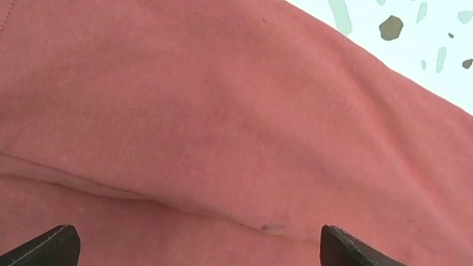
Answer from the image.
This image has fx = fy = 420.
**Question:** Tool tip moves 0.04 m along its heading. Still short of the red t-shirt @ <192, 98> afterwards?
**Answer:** yes

